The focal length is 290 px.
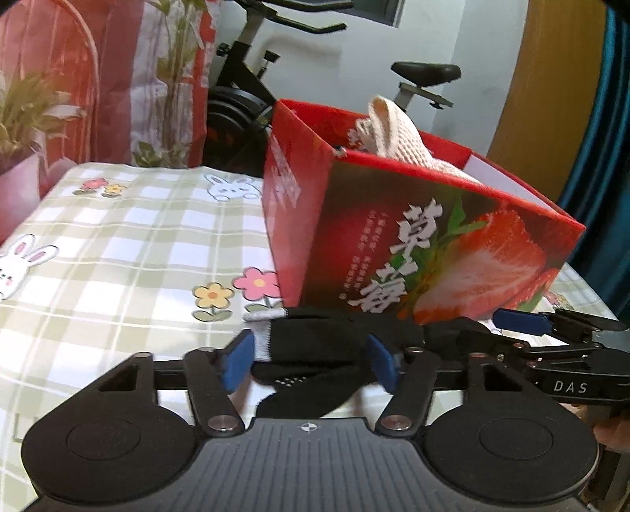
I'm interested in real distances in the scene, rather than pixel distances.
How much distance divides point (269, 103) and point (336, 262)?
929 millimetres

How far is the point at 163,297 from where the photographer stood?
200 mm

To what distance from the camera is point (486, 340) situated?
0.148 meters

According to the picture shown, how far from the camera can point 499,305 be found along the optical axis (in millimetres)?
242

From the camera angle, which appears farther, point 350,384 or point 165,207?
point 165,207

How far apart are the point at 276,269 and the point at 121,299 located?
0.425ft

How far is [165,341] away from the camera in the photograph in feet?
0.560

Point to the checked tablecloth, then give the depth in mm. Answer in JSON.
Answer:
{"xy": [118, 252], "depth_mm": 224}

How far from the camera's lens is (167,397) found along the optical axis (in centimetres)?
13.9

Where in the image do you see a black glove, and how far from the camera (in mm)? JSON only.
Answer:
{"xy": [319, 355], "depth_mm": 163}

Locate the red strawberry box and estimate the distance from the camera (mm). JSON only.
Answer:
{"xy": [414, 252], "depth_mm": 172}

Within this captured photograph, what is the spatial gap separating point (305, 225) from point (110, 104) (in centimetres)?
50.3

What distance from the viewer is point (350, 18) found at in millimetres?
893

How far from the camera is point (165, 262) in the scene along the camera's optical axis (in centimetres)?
22.9

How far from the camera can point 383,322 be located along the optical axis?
0.601 ft

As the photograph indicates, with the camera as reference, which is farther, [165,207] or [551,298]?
[551,298]

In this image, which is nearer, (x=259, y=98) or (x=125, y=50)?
(x=125, y=50)

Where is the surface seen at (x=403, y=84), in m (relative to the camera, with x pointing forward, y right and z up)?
(0.825, 0.314, 0.612)

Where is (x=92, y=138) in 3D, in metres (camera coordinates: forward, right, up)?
(0.374, -0.380, 0.222)

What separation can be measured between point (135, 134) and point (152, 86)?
119 mm
